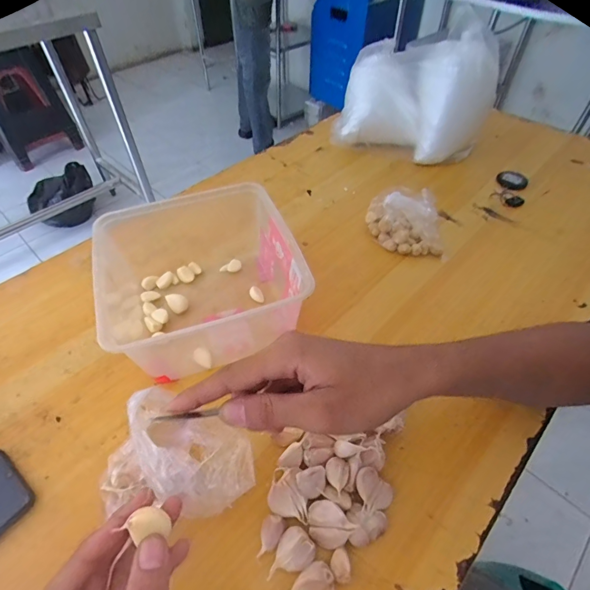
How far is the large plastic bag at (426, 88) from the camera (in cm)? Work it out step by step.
Endpoints: (346, 88), (497, 88)
Actual size ≈ 26.5 cm
Size in the image = 497 - 346 = 151 px
Focal length ≈ 380 px
Depth = focal length · actual size / size in the image = 380 · 26.5 / 151 = 66.7 cm
